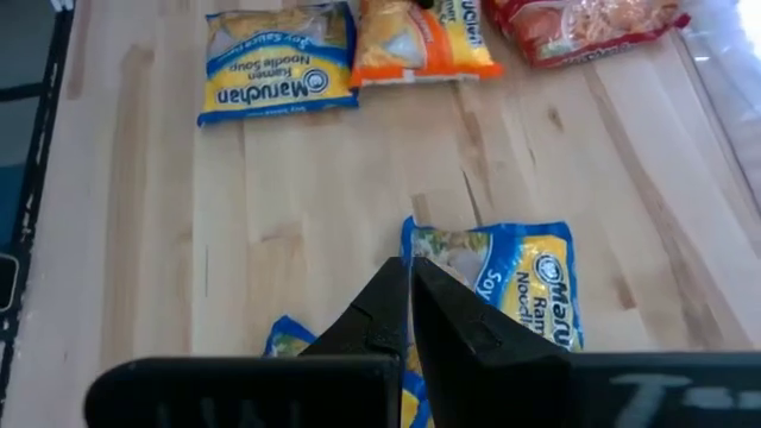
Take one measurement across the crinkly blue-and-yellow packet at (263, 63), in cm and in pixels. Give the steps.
Physical span ≈ 12.6 cm
Opposite edges: (206, 69), (352, 56)
Apparent span = √((352 − 206)² + (69 − 56)²) = 147 px
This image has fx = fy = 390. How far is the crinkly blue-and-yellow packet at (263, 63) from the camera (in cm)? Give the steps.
Depth = focal length × physical span / apparent span = 390 × 12.6 / 147 = 33.4 cm
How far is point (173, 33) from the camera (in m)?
0.393
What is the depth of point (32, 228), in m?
0.326
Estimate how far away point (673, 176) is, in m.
0.283
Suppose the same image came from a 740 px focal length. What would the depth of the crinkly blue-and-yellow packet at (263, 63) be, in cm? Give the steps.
Depth = focal length × physical span / apparent span = 740 × 12.6 / 147 = 63.4 cm
